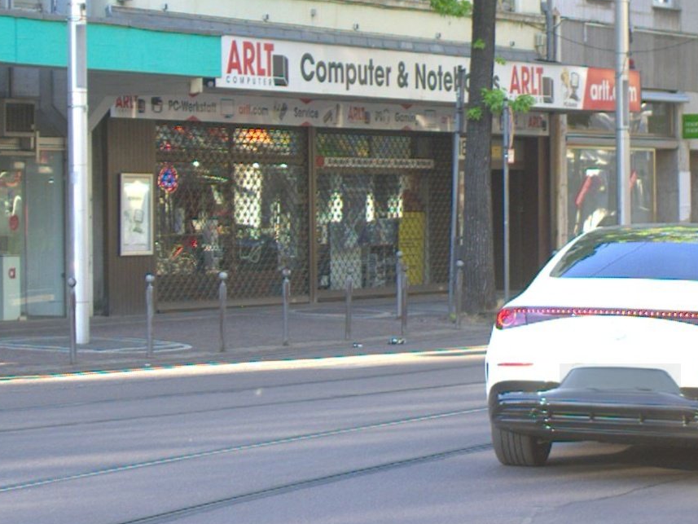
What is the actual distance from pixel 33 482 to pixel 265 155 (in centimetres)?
2666

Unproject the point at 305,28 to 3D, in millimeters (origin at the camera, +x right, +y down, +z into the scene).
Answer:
(-679, -3618, 43534)

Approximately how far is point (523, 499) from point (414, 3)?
31.8m

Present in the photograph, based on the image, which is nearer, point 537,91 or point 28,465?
point 28,465

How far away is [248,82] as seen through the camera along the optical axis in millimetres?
38550

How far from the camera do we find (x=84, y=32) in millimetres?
34553

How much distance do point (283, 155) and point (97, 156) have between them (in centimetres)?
991

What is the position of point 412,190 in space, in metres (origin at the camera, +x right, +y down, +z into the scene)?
(1.13, -1.27, 49.65)

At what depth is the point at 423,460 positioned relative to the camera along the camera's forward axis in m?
17.2

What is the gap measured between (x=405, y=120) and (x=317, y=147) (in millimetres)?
2598

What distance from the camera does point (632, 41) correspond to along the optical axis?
177 ft

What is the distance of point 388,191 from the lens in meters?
46.2

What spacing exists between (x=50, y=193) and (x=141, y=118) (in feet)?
6.25

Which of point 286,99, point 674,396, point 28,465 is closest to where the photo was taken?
point 674,396

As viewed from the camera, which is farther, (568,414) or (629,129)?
(629,129)

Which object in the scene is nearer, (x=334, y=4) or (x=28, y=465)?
(x=28, y=465)

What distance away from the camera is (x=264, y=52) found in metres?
38.9

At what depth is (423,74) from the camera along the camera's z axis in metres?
42.9

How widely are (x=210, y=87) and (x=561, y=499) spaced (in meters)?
23.4

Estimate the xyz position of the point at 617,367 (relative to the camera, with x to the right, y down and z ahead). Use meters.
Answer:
(1.46, 0.57, 15.32)

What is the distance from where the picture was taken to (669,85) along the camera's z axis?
5540cm

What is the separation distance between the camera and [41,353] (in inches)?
1237

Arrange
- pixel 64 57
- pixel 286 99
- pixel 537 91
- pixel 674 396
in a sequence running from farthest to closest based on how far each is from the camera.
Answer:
1. pixel 537 91
2. pixel 286 99
3. pixel 64 57
4. pixel 674 396
